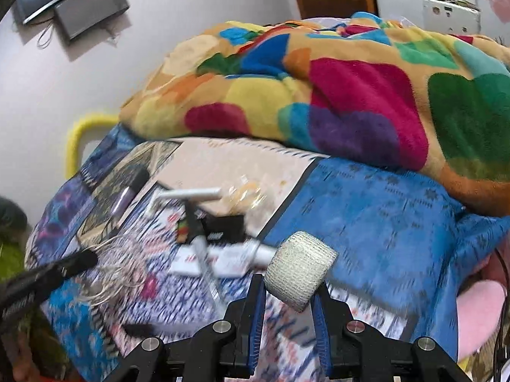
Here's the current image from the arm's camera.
Input: is the white bandage roll located at (298, 267) over 0.015 m wide
(yes/no)
Output: yes
